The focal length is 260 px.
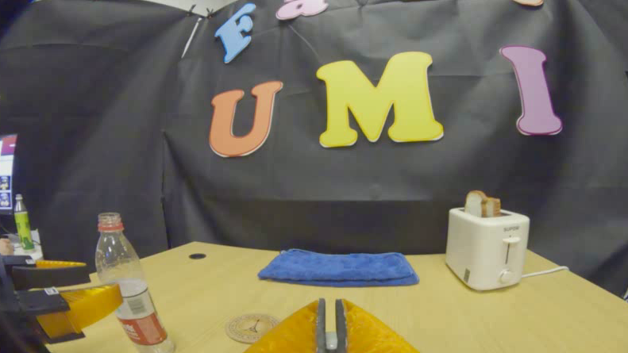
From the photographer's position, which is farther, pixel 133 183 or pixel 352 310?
pixel 133 183

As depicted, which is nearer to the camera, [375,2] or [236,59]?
[375,2]

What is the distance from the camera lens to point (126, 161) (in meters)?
0.86

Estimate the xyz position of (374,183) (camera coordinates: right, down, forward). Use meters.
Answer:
(0.165, 0.022, 0.686)

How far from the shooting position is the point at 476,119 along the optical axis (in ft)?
1.84

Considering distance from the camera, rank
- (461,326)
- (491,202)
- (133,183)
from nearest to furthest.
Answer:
1. (461,326)
2. (491,202)
3. (133,183)

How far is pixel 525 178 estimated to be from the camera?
50.1 cm

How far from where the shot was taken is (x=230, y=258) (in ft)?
2.32

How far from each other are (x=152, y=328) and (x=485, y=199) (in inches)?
24.99

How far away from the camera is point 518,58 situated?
46.3 cm

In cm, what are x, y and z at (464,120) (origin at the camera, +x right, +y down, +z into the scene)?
(39.4, -17.6, 58.1)

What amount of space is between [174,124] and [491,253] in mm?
1248

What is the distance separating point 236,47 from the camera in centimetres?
100.5

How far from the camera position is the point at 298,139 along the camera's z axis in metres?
0.80

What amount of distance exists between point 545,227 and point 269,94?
39.95 inches

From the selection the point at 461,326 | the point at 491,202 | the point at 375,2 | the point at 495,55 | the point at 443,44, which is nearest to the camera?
the point at 461,326

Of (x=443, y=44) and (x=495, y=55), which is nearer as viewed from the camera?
(x=495, y=55)

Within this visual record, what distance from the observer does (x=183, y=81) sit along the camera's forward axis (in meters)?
1.10

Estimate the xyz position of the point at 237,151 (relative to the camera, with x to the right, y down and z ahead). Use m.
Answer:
(-0.274, -0.101, 0.886)

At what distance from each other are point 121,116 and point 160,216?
21.38 inches

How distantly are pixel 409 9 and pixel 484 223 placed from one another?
0.83 m

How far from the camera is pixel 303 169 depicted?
774 millimetres

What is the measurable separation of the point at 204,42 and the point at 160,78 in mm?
328
